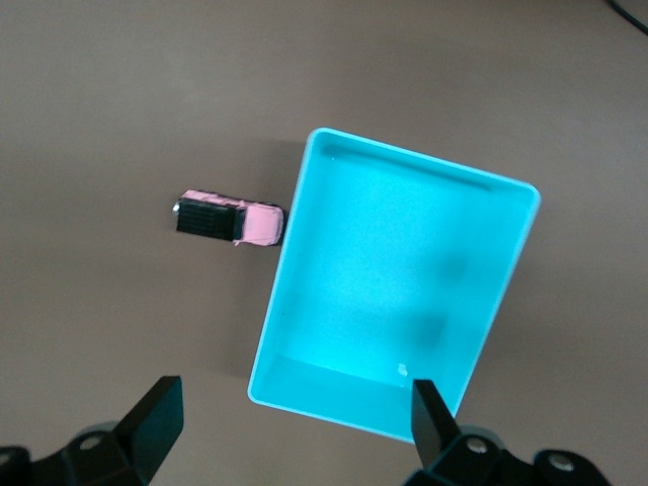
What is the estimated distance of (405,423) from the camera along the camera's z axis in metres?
0.453

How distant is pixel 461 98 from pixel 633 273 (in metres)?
0.317

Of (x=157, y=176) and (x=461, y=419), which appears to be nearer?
(x=157, y=176)

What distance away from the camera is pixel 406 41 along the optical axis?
0.454m

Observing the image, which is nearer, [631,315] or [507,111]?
[507,111]

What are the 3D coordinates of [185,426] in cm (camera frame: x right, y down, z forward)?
(-20.4, 26.5, 56.5)

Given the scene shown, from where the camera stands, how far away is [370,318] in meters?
0.515

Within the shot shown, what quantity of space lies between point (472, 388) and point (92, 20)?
67.0 cm

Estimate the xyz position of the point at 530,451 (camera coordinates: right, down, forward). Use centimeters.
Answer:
(28.9, 29.4, 55.2)

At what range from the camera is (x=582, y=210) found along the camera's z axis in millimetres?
485

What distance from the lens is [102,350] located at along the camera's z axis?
21.44 inches

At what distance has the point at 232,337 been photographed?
53.4 cm

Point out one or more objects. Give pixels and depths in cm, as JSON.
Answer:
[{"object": "pink jeep toy", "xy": [229, 220], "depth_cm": 44.7}]

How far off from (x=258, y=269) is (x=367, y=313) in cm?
15.3

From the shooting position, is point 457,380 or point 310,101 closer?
point 457,380

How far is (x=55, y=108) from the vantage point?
0.482 meters

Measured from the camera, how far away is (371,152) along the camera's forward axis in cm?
44.2

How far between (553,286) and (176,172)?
19.88 inches
